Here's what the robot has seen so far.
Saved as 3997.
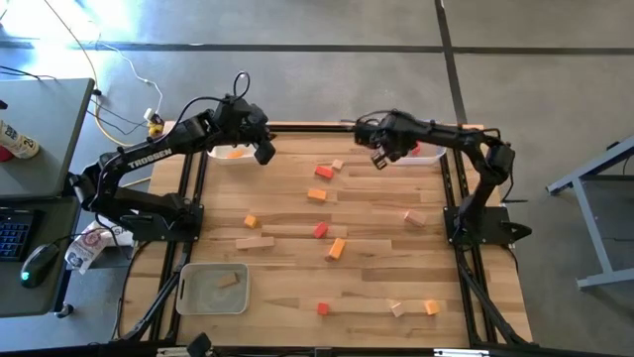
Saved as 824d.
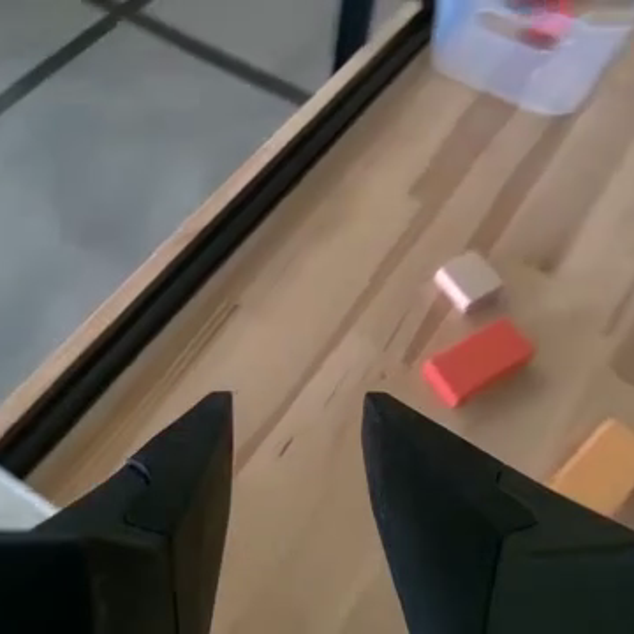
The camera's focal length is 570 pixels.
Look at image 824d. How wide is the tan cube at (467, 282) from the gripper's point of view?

My estimate is 34 millimetres.

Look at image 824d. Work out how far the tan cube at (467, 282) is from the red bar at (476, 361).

Looks like 56 millimetres.

